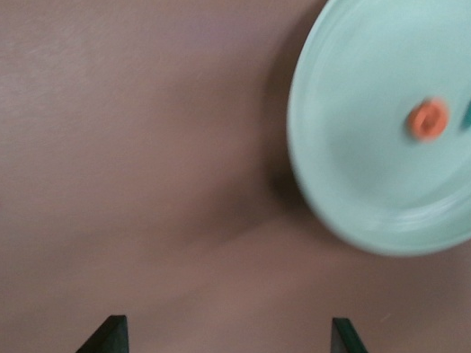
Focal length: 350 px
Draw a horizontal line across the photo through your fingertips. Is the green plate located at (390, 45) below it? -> No
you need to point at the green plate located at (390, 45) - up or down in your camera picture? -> up
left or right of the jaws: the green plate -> right
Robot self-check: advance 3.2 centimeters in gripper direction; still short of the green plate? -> Yes
